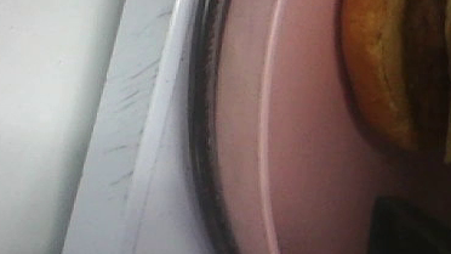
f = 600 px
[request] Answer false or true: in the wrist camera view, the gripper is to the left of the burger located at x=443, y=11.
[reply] True
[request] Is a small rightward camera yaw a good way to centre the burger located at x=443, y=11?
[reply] Yes
